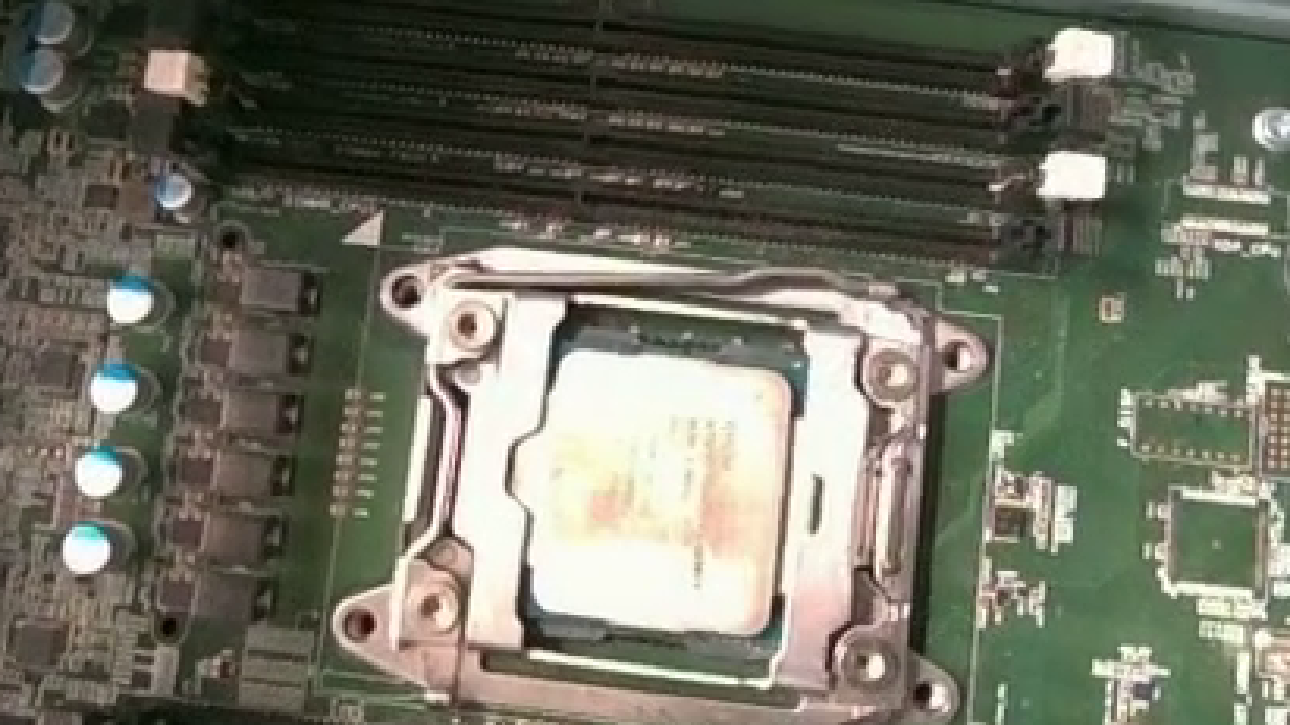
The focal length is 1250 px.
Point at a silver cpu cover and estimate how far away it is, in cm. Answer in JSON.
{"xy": [704, 497], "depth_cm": 19.9}
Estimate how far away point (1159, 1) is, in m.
0.211
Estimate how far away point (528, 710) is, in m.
0.203
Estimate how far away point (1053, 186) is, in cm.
19.7
